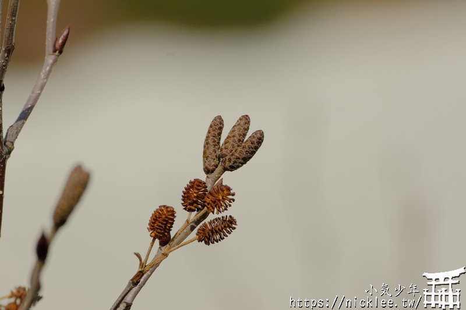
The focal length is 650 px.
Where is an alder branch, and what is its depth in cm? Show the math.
Pixel: (197, 193)
Edges: (126, 309), (250, 120)
Size in the image = √((250 − 126)² + (309 − 120)²) = 226 px
Real size ≈ 7.8 cm
Depth = focal length × real size ÷ size in the image = 650 × 7.8 ÷ 226 = 22.4 cm
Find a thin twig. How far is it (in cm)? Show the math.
Pixel: (182, 245)
Edges: (166, 252), (197, 237)
Size in the image = √((197 − 166)² + (252 − 237)²) = 34 px
Real size ≈ 1.1 cm
Depth = focal length × real size ÷ size in the image = 650 × 1.1 ÷ 34 = 21.0 cm
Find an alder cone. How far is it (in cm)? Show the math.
Pixel: (212, 145)
Edges: (207, 174), (217, 116)
Size in the image = √((217 − 207)² + (174 − 116)²) = 59 px
Real size ≈ 2.2 cm
Depth = focal length × real size ÷ size in the image = 650 × 2.2 ÷ 59 = 24.2 cm
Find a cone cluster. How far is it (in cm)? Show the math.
Pixel: (230, 145)
Edges: (203, 161), (261, 130)
Size in the image = √((261 − 203)² + (161 − 130)²) = 66 px
Real size ≈ 2.4 cm
Depth = focal length × real size ÷ size in the image = 650 × 2.4 ÷ 66 = 23.6 cm
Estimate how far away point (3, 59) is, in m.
0.21
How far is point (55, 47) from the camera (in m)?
0.22
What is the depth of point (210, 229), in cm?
23.2
